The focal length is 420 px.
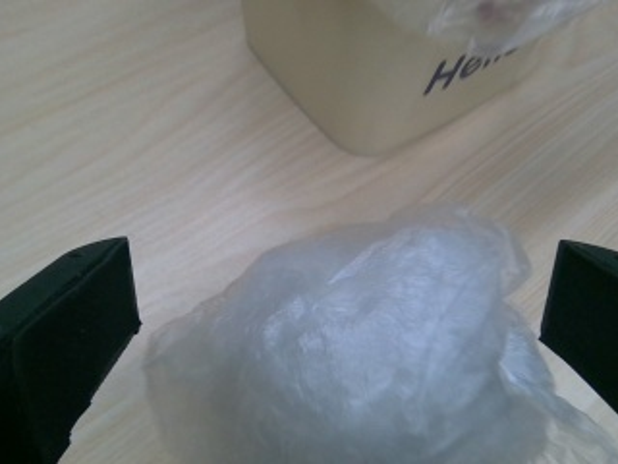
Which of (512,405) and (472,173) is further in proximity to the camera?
(472,173)

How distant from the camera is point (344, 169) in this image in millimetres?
234

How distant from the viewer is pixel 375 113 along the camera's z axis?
0.21 m

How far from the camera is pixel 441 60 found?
0.19m

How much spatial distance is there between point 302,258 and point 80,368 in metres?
0.13

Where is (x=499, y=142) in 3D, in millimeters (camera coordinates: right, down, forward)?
(113, -53, 249)

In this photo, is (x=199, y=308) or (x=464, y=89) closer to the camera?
(x=199, y=308)

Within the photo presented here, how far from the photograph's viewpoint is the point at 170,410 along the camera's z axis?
6.77 inches

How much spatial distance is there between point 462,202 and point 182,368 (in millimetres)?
164

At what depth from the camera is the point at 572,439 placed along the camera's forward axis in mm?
166

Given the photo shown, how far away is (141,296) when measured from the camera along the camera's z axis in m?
0.19

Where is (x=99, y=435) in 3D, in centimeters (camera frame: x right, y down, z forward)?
(-8.5, 8.3, 16.7)

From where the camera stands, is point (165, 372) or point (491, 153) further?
point (491, 153)

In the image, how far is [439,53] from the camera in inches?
7.13

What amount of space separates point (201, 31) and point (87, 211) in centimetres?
15.1

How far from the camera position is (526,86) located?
27.3 cm

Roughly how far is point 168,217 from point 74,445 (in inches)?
4.25

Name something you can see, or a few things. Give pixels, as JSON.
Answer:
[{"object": "bag", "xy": [356, 356]}]
